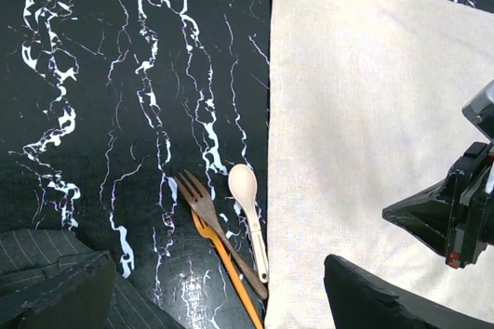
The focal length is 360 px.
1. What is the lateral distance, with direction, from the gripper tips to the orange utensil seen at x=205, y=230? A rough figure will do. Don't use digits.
left two centimetres
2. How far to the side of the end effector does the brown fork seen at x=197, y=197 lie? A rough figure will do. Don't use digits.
left three centimetres
